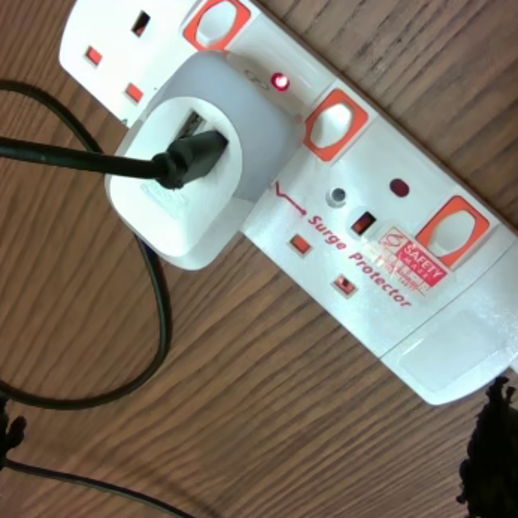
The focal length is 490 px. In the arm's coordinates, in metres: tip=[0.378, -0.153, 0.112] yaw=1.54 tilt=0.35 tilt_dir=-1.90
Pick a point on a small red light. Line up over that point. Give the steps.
Small red light: pixel (281, 79)
Going straight down, the gripper lands at: (327, 265)
Gap right in the picture ≈ -0.019 m
Gap up in the picture ≈ 0.064 m
Picture right, in the arm's axes = (cos(yaw), sin(yaw)) = (cos(1.54), sin(1.54)) = (0.031, 1.000)
Picture up, in the arm's axes = (-sin(yaw), cos(yaw)) = (-1.000, 0.031)
Move = gap right × picture right + gap up × picture up = -0.019 × (0.031, 1.000) + 0.064 × (-1.000, 0.031) = (-0.065, -0.017) m
New position = tip + move = (0.378, -0.153) + (-0.065, -0.017) = (0.313, -0.170) m
Distance to move = √((-0.065)² + (-0.017)²) = 0.067 m
Already lined up (within 0.02 m)? 0.067 ≥ 0.02, so no
